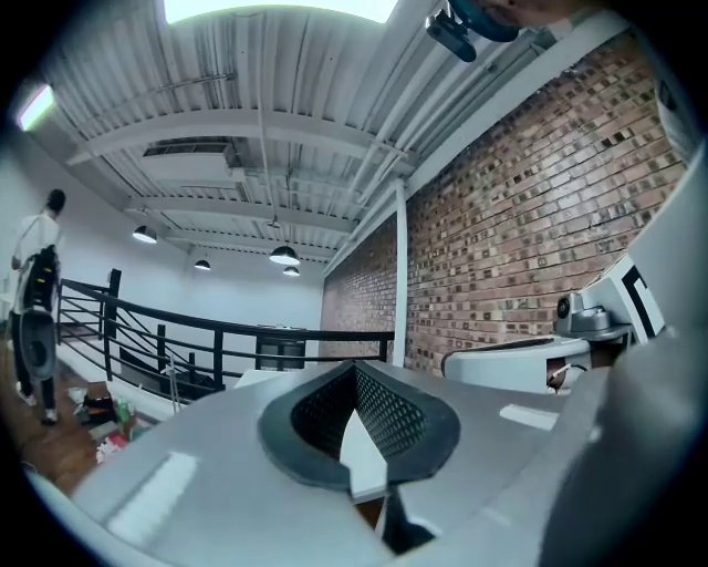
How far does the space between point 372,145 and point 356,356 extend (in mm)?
2760

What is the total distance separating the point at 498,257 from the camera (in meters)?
0.76

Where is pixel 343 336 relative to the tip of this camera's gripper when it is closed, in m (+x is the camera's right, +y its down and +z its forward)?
(-0.111, 0.422, 1.260)

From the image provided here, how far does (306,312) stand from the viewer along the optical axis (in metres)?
5.45

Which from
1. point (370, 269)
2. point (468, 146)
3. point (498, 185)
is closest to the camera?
point (498, 185)

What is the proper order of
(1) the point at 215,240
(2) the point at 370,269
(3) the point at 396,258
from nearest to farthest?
(3) the point at 396,258, (2) the point at 370,269, (1) the point at 215,240

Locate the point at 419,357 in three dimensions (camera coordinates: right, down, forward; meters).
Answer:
(0.528, 0.637, 1.257)

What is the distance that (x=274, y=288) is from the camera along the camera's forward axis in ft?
16.84

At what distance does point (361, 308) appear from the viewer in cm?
264.8

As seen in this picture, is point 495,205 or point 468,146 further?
point 468,146

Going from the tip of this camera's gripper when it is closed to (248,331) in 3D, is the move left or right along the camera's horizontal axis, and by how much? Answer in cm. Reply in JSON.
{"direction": "left", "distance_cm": 82.6}

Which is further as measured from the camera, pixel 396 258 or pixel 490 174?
pixel 396 258

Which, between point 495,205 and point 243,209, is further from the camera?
point 243,209

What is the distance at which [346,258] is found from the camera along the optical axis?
3.88 metres

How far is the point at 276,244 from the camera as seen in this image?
4.56m

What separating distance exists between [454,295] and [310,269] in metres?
5.14

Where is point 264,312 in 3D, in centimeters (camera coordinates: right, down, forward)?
(-291.0, 105.4, 492.6)

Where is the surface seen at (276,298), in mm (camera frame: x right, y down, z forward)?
(-2587, 599, 5106)

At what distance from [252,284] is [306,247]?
2153 mm

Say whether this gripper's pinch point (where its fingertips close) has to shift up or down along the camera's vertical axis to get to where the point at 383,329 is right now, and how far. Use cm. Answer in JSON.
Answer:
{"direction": "down", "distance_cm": 52.8}

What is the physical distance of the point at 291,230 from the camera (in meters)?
3.98

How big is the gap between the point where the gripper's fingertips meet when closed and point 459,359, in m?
0.06

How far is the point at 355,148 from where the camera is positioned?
4.648ft

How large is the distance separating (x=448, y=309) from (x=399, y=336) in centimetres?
44.9

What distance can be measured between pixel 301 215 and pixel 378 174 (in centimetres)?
191.0

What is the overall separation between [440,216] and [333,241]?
3705mm

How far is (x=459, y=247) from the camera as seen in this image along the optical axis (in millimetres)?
1038
